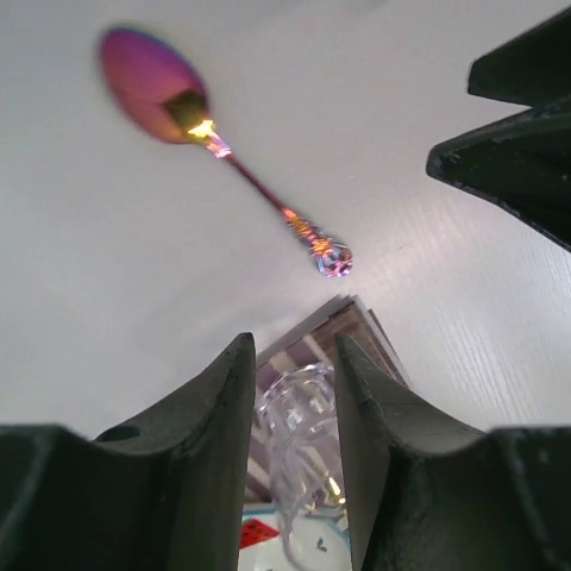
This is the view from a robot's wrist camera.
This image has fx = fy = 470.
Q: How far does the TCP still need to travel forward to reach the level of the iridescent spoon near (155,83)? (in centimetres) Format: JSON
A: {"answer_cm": 11.1}
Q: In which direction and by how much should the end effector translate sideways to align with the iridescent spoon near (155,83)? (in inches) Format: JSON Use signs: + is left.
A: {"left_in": 2.3}
